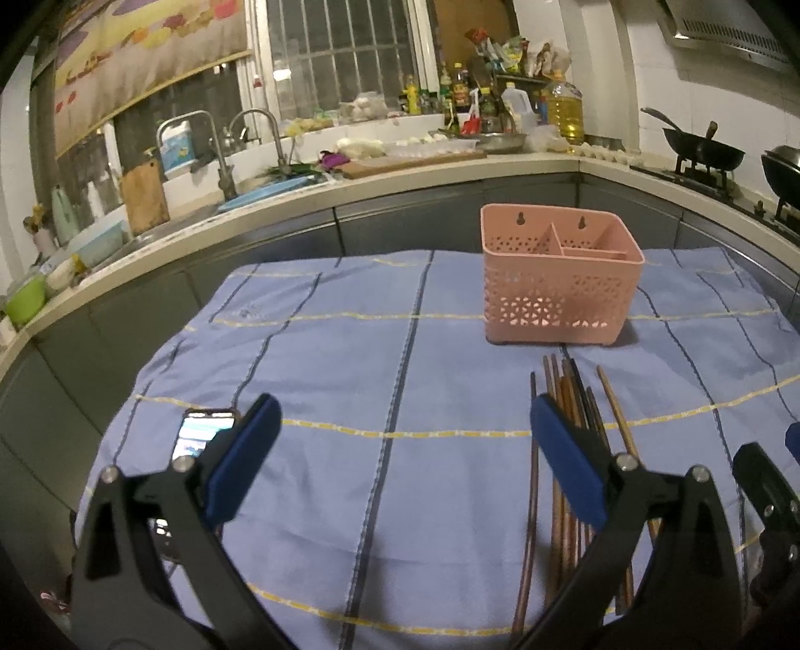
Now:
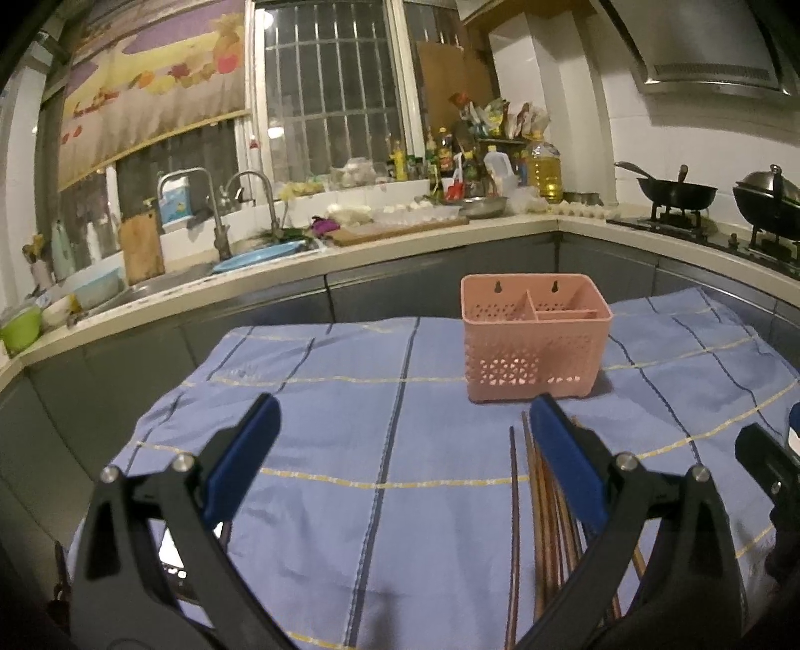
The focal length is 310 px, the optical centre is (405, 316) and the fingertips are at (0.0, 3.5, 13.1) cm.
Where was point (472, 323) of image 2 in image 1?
[493, 254]
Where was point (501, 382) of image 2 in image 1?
[522, 322]
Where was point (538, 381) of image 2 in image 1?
[562, 324]
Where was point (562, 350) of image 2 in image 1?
[589, 291]
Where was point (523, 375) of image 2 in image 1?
[546, 315]
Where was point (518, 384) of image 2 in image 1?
[540, 325]
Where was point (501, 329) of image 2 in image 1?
[524, 263]
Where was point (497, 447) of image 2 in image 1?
[517, 394]
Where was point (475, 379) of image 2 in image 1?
[494, 317]
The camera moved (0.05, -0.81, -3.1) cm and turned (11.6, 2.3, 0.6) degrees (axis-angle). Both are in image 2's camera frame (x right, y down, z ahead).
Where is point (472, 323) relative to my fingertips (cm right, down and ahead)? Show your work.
In image 1: (493, 254)
Lens distortion: small
Corrected for the turn = (493, 254) rotated by (-11.6, -2.3, -0.6) degrees = (478, 317)
Disparity in x = 478 - 472 = 6 px, too small to triangulate
Estimated depth: about 29.4 cm
Right of the camera: about 6.5 cm
Down from the camera: about 0.7 cm
From the fingertips = (right, down, depth) - fingertips = (6.5, 0.7, 29.4) - (0.0, 3.5, 13.1) = (6.5, -2.8, 16.3) cm
Between the fingers? no
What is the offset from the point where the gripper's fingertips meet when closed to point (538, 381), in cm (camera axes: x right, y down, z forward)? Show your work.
In image 1: (562, 324)
Lens distortion: too large to triangulate
Estimated depth: about 31.2 cm
Right of the camera: about 14.7 cm
Down from the camera: about 7.1 cm
From the fingertips = (right, down, depth) - fingertips = (14.7, 7.1, 31.2) - (0.0, 3.5, 13.1) = (14.7, 3.6, 18.1) cm
Between the fingers? no
